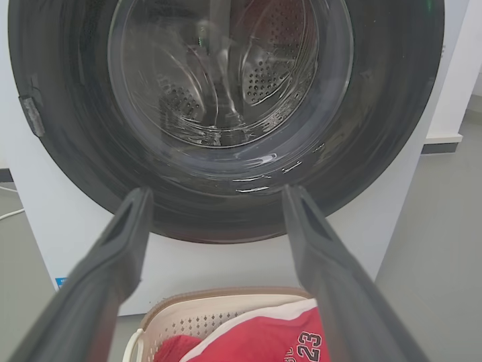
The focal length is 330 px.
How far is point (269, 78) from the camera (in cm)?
45.6
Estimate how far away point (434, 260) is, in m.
0.792
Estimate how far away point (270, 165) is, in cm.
49.4
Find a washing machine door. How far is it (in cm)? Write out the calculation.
Location: (60, 75)
Edges: (18, 92), (429, 92)
Apparent span = 429 - 18 = 411 px
True span ≈ 48.3 cm
Distance from the camera = focal length × true span / apparent span = 330 × 48.3 / 411 = 38.8 cm
